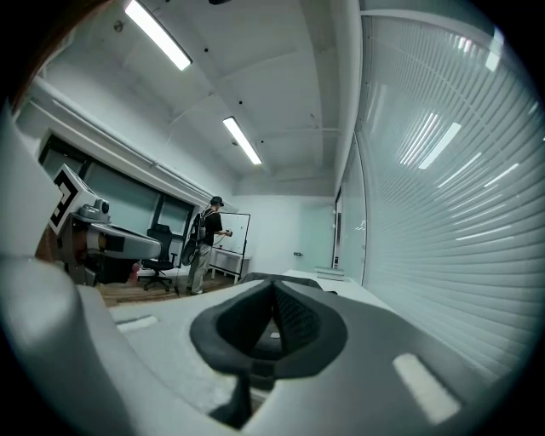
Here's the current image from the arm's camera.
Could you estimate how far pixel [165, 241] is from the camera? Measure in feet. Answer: 7.3 feet
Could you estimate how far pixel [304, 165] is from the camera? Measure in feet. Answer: 12.1 feet
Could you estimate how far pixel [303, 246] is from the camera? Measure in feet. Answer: 10.2 feet
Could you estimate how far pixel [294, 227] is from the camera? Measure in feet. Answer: 10.9 feet
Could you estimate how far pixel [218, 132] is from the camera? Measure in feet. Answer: 8.8 feet
